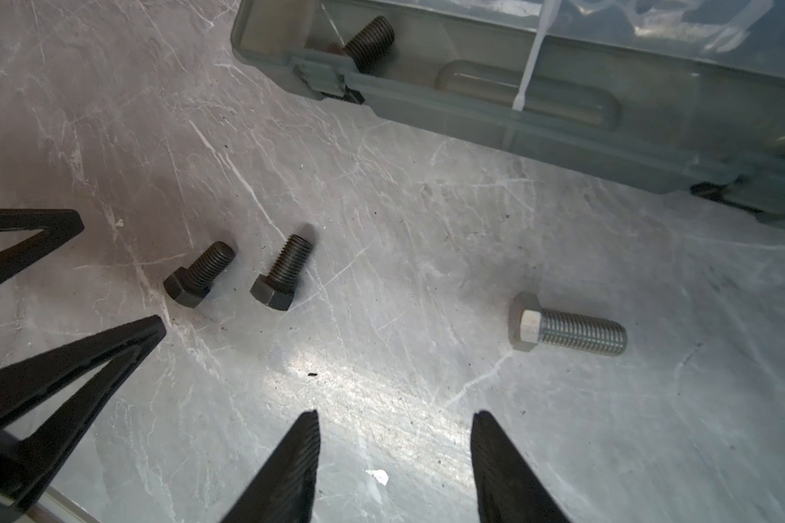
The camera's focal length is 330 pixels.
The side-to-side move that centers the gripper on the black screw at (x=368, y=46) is 0.5 inches to the left.
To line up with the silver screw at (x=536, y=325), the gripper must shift right.
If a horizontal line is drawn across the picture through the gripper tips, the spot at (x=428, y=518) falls below it.
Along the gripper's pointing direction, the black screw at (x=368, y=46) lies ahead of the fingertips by 5.8 inches.
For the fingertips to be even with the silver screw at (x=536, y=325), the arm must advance 2.2 inches.
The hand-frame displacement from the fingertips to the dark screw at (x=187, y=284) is 5.1 inches to the left, 1.1 inches down and 4.4 inches forward.
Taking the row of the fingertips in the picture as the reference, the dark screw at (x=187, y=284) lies above it.
